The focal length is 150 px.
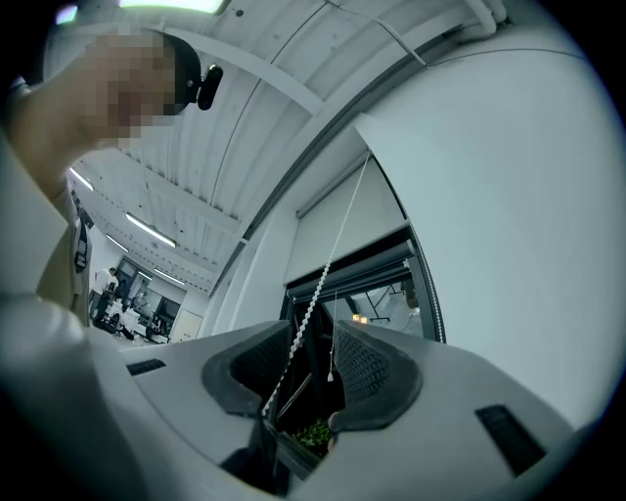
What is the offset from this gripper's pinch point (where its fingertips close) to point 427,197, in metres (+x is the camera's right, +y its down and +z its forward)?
(0.174, -0.126, 0.061)

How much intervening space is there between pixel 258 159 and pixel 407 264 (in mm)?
1449

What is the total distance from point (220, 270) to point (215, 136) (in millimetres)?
2689

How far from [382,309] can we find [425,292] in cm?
339.4

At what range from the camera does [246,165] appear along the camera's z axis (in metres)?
1.297

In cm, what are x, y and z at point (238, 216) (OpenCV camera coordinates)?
(-97.1, -44.5, 190.0)

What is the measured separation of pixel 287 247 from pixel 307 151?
779 millimetres

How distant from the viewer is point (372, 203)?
1.997ft

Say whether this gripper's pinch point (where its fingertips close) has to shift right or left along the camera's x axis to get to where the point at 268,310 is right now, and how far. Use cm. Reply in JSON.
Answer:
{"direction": "left", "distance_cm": 21.7}

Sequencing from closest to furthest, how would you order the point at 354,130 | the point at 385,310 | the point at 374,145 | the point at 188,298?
the point at 374,145, the point at 354,130, the point at 385,310, the point at 188,298

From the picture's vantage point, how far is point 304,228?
107.6 cm

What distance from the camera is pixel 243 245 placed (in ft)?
6.955

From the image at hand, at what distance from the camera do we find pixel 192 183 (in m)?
1.491

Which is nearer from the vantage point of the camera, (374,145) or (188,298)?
(374,145)

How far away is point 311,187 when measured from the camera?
3.555 feet

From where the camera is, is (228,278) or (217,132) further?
(228,278)

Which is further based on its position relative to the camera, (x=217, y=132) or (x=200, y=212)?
(x=200, y=212)

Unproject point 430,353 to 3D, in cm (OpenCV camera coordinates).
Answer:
(5.9, 5.1, 5.0)

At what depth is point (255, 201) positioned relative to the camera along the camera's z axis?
55.08 inches

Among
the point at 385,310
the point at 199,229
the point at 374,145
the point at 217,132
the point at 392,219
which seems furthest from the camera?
the point at 385,310

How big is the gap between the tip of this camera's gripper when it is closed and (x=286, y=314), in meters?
0.789

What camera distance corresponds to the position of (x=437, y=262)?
0.418 ft

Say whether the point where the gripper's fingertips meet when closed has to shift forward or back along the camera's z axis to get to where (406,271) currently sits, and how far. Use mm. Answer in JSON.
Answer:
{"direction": "forward", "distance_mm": 305}

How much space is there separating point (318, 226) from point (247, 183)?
1.063 metres

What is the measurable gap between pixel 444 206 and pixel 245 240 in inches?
81.79

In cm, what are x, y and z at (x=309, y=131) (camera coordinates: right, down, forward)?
(0.5, -78.9, 84.0)

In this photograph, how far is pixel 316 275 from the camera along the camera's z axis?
73.0 cm
